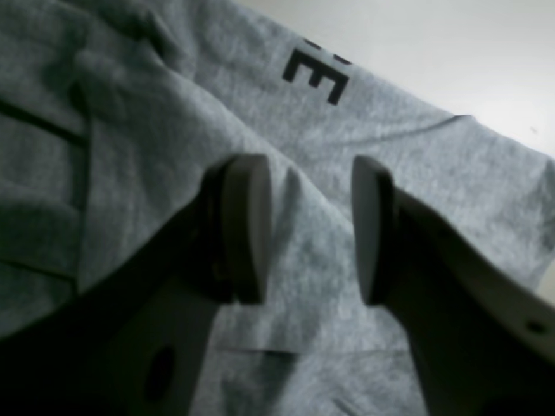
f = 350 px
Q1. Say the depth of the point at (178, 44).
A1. 170mm

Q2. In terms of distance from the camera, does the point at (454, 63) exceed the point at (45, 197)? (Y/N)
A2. Y

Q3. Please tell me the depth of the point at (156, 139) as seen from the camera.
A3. 168mm

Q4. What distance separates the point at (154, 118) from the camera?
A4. 166mm

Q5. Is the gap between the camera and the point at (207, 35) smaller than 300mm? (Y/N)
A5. Y

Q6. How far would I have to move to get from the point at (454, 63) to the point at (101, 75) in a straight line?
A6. 203mm

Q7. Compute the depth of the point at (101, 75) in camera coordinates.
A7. 167mm

